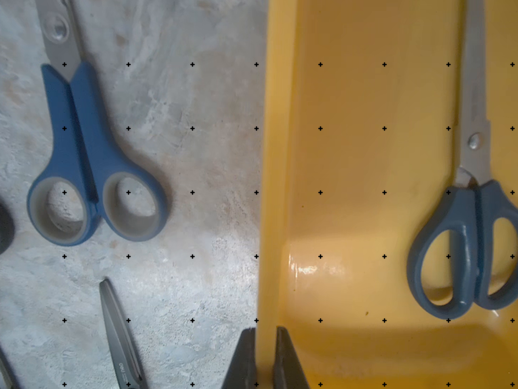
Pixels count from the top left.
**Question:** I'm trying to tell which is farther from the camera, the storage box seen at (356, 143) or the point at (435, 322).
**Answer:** The point at (435, 322) is more distant.

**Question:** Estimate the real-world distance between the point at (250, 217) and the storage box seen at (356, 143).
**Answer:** Approximately 66 mm.

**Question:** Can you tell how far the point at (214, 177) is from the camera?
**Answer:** Maybe 128 mm.

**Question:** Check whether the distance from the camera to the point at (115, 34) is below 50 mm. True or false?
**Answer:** false

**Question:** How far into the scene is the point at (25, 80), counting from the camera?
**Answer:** Roughly 117 mm.

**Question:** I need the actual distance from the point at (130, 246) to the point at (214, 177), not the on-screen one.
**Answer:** Around 62 mm.

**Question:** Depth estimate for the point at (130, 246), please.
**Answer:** 138 mm from the camera.

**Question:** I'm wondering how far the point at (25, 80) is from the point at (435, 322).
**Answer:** It comes to 254 mm.

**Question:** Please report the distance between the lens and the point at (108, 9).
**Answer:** It's roughly 110 mm from the lens.

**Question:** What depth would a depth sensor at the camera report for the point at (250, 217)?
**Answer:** The point at (250, 217) sits about 132 mm away.

